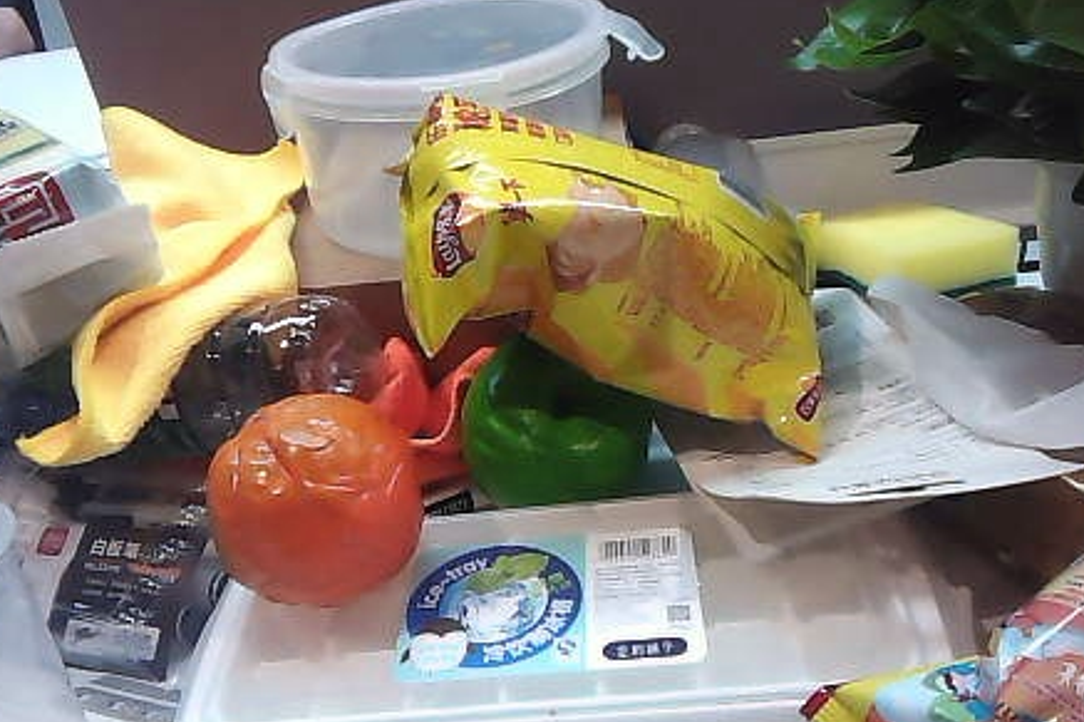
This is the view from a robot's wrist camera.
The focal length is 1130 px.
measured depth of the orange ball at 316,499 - 0.367 m
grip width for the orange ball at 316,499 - 0.072 m
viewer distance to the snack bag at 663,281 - 0.397 m
